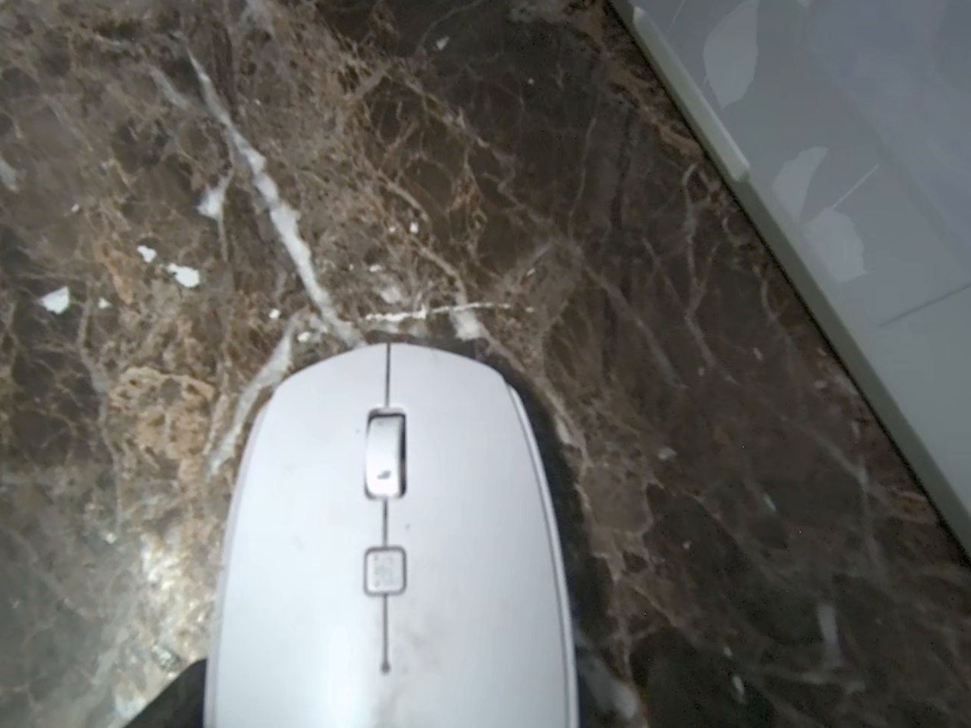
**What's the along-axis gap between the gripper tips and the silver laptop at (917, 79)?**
8.7 centimetres

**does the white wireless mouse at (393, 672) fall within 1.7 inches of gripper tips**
yep

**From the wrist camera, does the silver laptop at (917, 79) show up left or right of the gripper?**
right

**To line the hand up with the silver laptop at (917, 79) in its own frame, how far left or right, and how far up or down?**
right 12.2 centimetres; up 9.6 centimetres

